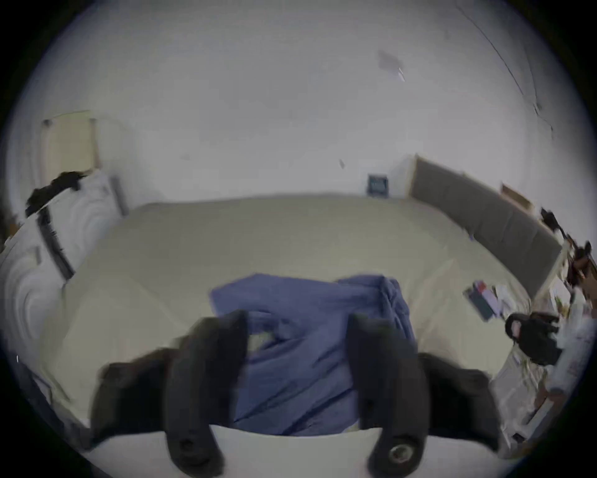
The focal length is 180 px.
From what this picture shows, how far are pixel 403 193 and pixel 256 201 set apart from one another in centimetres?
114.1

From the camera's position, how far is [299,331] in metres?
0.321

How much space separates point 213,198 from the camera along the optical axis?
1.027 meters

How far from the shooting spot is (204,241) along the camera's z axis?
0.582 m

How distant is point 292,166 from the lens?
1.020 m

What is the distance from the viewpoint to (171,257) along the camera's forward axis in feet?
1.600

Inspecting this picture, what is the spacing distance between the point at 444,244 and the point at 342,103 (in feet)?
3.151

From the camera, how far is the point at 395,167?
1.125 meters

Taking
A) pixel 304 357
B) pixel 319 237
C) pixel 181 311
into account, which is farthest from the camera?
pixel 319 237

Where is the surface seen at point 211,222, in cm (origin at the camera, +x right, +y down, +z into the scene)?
(-37.8, -7.6, 70.6)

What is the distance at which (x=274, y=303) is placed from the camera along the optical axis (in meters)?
0.381

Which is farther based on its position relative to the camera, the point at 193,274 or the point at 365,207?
the point at 365,207

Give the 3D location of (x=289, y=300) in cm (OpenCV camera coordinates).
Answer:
(-2.2, 13.8, 38.6)

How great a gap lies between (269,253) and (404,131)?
4.168ft

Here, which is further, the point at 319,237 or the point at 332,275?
the point at 319,237

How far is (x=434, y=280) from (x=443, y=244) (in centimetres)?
28.5

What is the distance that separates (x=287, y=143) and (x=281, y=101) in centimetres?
26.0

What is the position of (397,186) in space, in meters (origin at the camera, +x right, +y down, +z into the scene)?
(0.773, -0.420, 1.209)

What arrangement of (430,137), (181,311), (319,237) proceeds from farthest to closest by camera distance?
(430,137) > (319,237) > (181,311)

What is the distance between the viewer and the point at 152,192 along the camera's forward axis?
903mm

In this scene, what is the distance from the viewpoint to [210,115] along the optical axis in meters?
0.759

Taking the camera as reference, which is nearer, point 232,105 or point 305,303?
point 305,303

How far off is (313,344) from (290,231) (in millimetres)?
442
